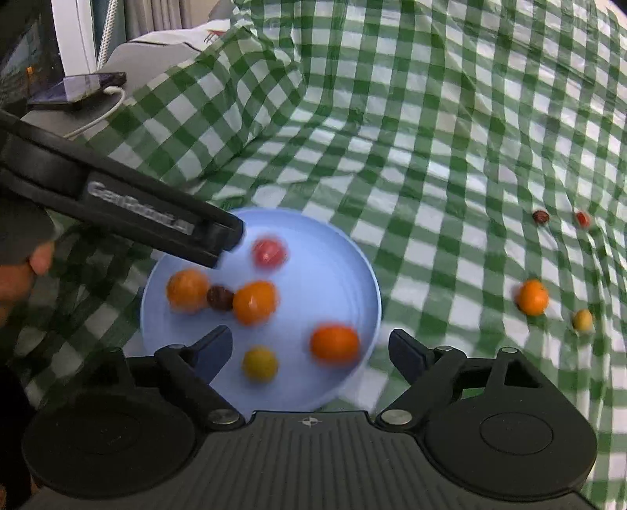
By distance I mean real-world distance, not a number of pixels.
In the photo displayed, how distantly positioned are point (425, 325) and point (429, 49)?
0.443 meters

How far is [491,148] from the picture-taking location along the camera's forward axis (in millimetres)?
393

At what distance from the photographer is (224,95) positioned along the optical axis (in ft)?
1.136

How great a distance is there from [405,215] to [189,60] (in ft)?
1.173

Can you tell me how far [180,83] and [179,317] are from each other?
0.288 meters

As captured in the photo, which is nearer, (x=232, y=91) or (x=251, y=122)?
(x=232, y=91)

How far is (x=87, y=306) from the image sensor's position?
232 mm

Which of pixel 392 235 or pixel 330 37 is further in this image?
pixel 330 37

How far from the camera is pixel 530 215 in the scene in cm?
34.0

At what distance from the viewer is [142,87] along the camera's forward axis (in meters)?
0.259

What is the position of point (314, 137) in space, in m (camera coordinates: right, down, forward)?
(0.005, -0.196, 0.431)

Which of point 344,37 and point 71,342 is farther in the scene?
point 344,37

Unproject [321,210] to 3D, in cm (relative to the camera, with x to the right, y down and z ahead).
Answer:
(1.2, -5.9, 33.2)

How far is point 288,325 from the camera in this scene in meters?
0.237

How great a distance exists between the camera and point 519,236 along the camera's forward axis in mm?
316

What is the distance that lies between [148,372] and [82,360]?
20.0 cm

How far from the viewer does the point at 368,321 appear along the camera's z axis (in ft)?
0.748
